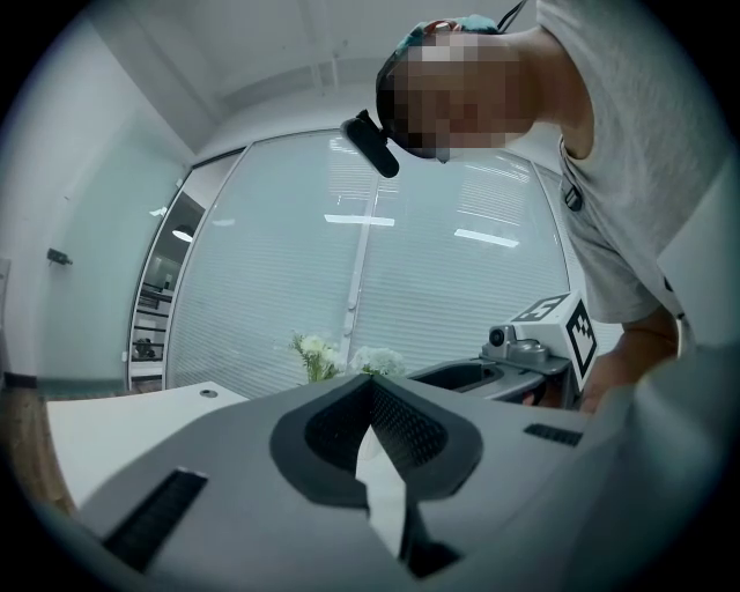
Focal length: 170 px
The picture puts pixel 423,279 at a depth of 691 millimeters.
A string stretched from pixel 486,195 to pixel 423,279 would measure 643 millimeters.
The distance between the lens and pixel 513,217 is 752 millimeters.
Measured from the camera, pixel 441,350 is 622 millimeters away.
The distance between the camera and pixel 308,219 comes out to 785 millimeters.
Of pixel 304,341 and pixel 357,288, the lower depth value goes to pixel 304,341.
